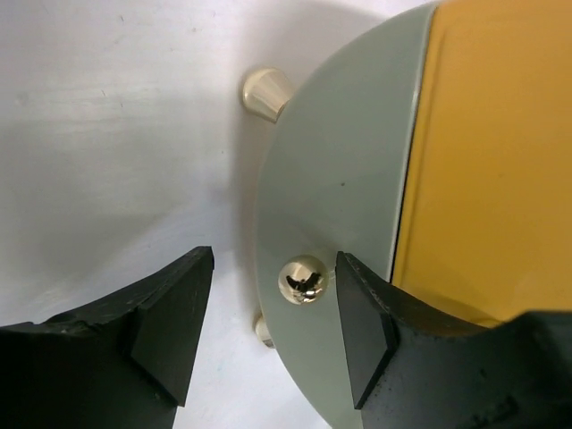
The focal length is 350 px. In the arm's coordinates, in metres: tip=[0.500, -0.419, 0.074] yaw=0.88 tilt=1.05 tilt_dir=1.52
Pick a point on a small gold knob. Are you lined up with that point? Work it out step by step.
Small gold knob: at (302, 279)
Spot straight below the gripper: (192, 230)
Offset right in the picture: about 0.003 m
Offset up in the picture: about -0.007 m
Picture right, in the arm's axes = (cos(yaw), sin(yaw)) = (cos(0.88), sin(0.88)) = (0.637, 0.771)
Picture up, in the arm's axes = (-sin(yaw), cos(yaw)) = (-0.771, 0.637)
Move = offset right * picture right + offset up * picture up = 0.003 * (0.637, 0.771) + (-0.007) * (-0.771, 0.637) = (0.007, -0.002) m
New position = tip + move = (0.500, -0.419) + (0.007, -0.002) = (0.507, -0.421) m
Length of the move = sqrt(0.007^2 + (-0.002)^2) = 0.007 m
Lined up (within 0.02 m)? 0.007 < 0.02, so yes
